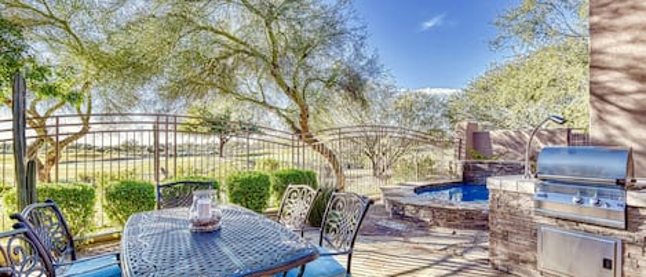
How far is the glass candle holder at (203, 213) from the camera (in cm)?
236.1
